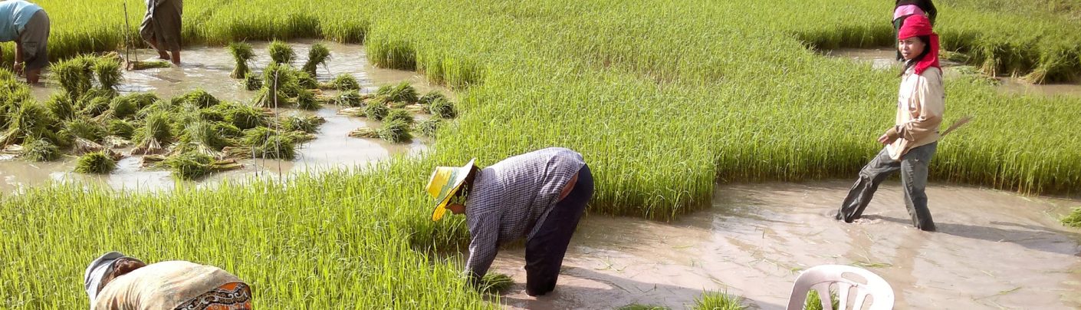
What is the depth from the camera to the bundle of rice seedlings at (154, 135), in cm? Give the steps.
Opposite edges: (151, 112), (151, 154)
Physical size across the line of sight ~ 29.5 cm
Size in the image = 154 - 112 = 42 px
Focal length ~ 840 px
Distance = focal length * physical size / size in the image = 840 * 29.5 / 42 = 590.0 cm
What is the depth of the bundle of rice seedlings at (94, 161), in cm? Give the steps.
Opposite edges: (75, 162), (116, 162)
Physical size across the line of sight ~ 26.2 cm
Size in the image = 116 - 75 = 41 px
Distance = focal length * physical size / size in the image = 840 * 26.2 / 41 = 536.8 cm
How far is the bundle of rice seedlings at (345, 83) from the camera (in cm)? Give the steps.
Opposite edges: (326, 85), (359, 83)
Physical size across the line of sight ~ 30.0 cm
Size in the image = sqrt((359 - 326)**2 + (85 - 83)**2) = 33 px
Distance = focal length * physical size / size in the image = 840 * 30.0 / 33 = 763.6 cm
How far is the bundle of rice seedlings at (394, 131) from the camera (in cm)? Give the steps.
Opposite edges: (377, 131), (411, 131)
Physical size across the line of sight ~ 25.7 cm
Size in the image = 411 - 377 = 34 px
Distance = focal length * physical size / size in the image = 840 * 25.7 / 34 = 634.9 cm
